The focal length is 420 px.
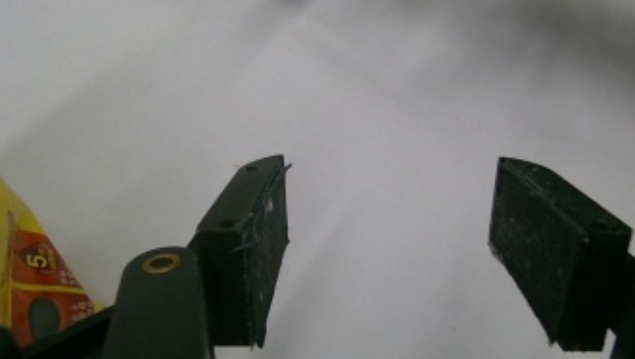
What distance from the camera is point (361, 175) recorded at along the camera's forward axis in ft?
0.649

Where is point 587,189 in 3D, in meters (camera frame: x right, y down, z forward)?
(0.152, 0.005, 0.222)

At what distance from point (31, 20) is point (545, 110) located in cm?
27.6

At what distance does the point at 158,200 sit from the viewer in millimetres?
174

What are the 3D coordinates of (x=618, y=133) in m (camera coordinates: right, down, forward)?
(0.190, -0.029, 0.248)

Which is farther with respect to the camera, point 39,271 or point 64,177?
point 64,177

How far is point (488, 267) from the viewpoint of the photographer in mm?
188

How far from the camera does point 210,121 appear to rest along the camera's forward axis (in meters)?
0.195

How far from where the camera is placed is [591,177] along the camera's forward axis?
22.7 centimetres

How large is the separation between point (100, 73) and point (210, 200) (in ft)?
0.262

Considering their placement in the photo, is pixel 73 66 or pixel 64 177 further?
pixel 73 66

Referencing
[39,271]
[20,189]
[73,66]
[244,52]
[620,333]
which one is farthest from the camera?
[244,52]

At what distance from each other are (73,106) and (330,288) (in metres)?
0.134

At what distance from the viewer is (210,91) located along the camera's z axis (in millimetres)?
203

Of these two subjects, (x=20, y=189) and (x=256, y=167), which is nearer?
(x=256, y=167)

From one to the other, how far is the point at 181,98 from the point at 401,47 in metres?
0.129

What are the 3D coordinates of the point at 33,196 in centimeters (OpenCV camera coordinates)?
(-10.7, 0.7, 16.6)

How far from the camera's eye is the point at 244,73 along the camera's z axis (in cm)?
21.2

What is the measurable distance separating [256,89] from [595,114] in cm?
21.1

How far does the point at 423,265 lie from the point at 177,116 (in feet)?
0.424

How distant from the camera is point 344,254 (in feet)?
0.585

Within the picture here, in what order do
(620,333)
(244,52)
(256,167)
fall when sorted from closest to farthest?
(620,333) → (256,167) → (244,52)

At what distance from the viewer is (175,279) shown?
0.218ft
